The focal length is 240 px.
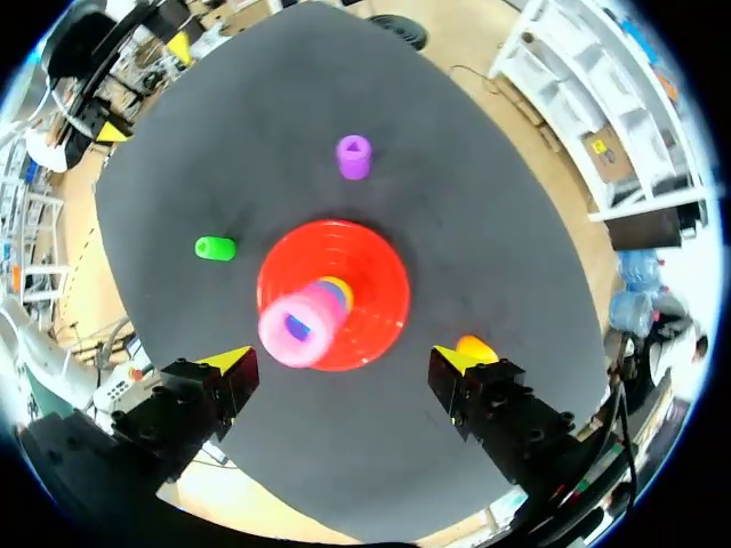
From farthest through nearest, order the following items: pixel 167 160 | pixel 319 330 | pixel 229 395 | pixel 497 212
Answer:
pixel 167 160, pixel 497 212, pixel 319 330, pixel 229 395

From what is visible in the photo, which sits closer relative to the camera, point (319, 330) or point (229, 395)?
point (229, 395)

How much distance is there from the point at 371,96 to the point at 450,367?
0.329 m

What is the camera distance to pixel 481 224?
0.263 metres

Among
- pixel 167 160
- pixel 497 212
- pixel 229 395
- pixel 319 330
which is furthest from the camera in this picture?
pixel 167 160

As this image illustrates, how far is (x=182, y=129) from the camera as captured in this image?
28.6 cm

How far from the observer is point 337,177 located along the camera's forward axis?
10.76 inches

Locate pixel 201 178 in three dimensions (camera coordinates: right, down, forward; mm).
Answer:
(-217, -127, 284)

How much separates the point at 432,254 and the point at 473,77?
138.7 cm

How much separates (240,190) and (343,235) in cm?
15.4

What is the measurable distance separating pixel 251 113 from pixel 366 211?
0.749 ft

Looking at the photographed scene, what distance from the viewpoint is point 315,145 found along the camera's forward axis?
0.274 m

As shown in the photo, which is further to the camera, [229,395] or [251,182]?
[251,182]

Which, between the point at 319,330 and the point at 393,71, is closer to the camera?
the point at 319,330

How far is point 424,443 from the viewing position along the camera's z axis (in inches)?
10.41

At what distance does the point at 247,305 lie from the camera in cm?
28.0

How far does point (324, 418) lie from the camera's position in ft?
0.897

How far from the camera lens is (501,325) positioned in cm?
26.2

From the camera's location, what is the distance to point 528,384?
0.845 ft

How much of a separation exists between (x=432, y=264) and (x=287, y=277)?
163 mm

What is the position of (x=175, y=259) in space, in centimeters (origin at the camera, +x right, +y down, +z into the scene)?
(-25.9, -1.0, 28.7)

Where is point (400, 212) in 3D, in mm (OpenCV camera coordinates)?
(56, -62, 270)

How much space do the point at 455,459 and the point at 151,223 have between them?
0.615 metres
